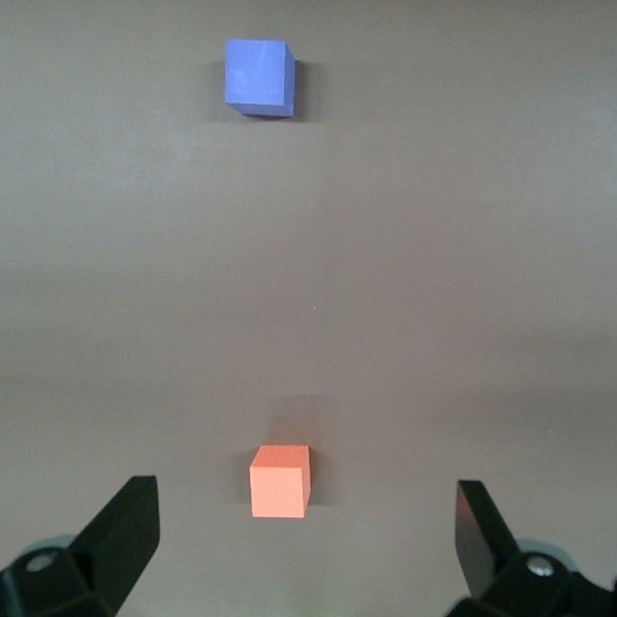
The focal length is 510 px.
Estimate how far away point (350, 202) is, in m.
0.573
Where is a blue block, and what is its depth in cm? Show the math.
Pixel: (258, 66)
Endpoints: (225, 77), (294, 77)
Size in pixels = 294 − 225 = 69 px
Actual size ≈ 6.8 cm
Distance from the camera = focal length × actual size ÷ size in pixels = 510 × 6.8 ÷ 69 = 50.3 cm
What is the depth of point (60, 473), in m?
0.657
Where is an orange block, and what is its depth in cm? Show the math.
Pixel: (279, 472)
Endpoints: (280, 446), (280, 516)
Size in pixels = 516 − 446 = 70 px
Actual size ≈ 8.2 cm
Distance from the camera = focal length × actual size ÷ size in pixels = 510 × 8.2 ÷ 70 = 59.7 cm
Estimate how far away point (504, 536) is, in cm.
11.6
